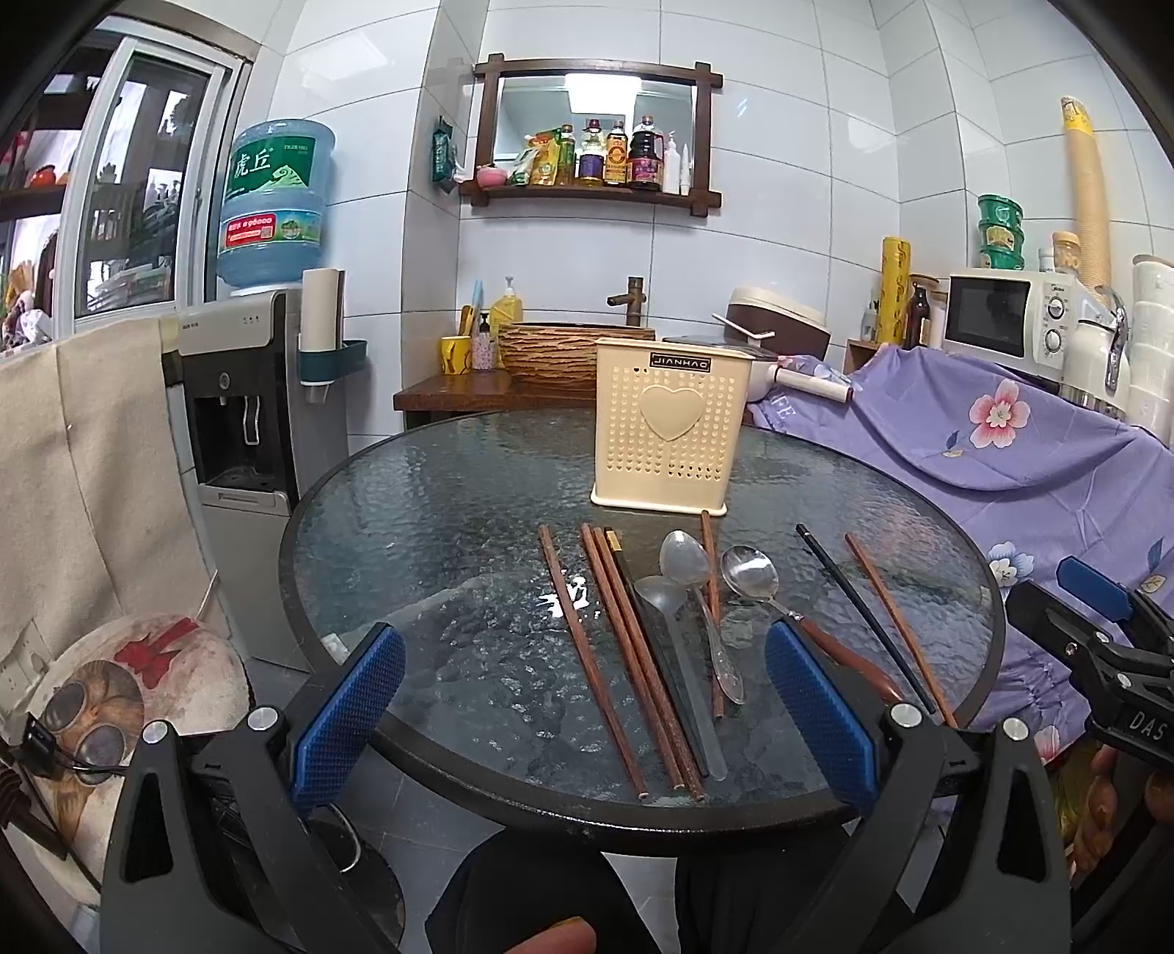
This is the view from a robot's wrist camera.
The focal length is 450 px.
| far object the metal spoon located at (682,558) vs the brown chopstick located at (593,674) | The metal spoon. |
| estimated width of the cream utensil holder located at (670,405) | 5 inches. |
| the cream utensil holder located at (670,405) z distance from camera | 15 inches. |
